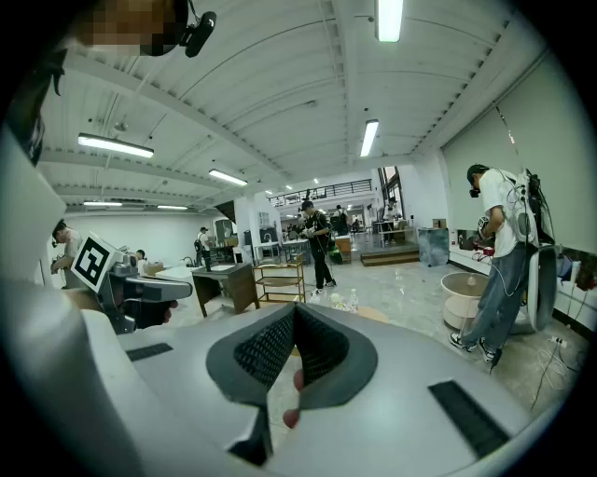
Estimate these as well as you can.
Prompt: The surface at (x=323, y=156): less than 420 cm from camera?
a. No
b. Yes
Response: b

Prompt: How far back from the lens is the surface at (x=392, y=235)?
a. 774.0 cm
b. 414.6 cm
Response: b

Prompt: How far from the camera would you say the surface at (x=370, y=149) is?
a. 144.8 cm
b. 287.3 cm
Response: b

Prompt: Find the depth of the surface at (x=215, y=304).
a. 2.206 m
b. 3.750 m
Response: a

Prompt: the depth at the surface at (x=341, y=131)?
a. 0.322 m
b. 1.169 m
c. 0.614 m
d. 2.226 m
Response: d

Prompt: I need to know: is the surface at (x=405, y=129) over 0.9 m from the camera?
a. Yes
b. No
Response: a

